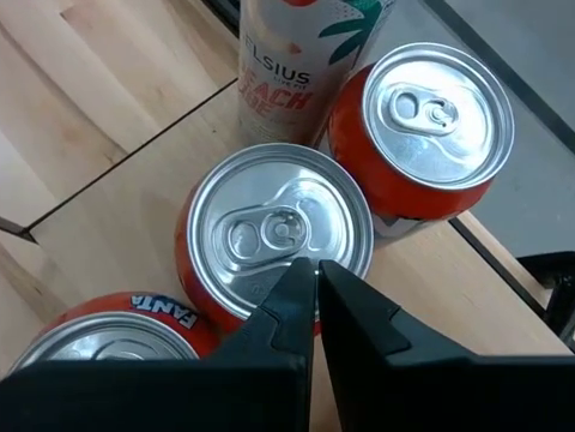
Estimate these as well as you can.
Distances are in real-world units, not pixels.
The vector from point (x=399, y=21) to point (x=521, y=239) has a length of 0.841 meters.
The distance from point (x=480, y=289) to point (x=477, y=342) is 0.032 meters.
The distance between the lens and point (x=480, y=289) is 0.245 meters.
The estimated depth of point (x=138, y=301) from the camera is 0.111 meters.
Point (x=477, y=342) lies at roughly 0.237 meters from the camera.
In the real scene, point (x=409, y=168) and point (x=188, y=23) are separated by 0.264 meters, point to point.
